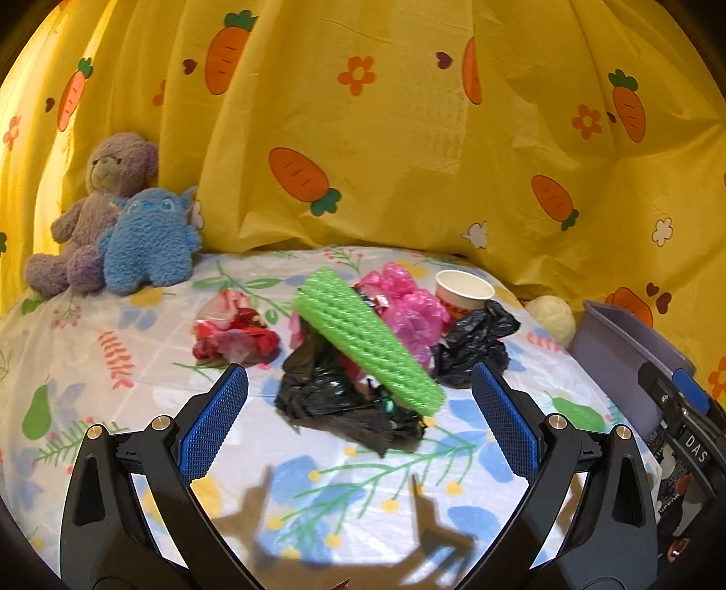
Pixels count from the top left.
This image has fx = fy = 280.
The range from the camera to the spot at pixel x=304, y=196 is 505 millimetres.
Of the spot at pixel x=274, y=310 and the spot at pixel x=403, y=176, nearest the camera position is the spot at pixel x=274, y=310.
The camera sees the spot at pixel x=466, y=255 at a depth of 523 millimetres.
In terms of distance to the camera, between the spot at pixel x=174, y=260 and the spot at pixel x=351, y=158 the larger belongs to the spot at pixel x=351, y=158.
